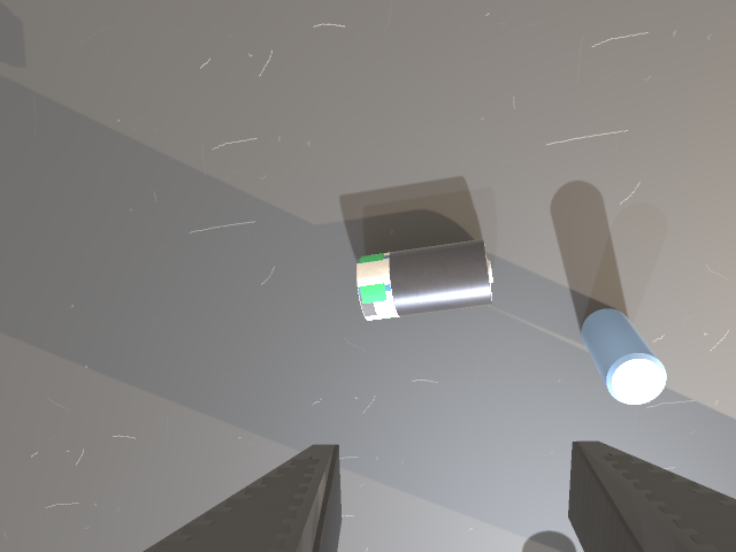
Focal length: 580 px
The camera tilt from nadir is 20 deg.
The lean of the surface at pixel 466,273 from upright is 70 deg.
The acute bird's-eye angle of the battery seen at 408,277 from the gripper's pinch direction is 9 deg.
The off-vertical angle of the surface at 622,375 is 90 deg.
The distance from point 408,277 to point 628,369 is 3 inches.
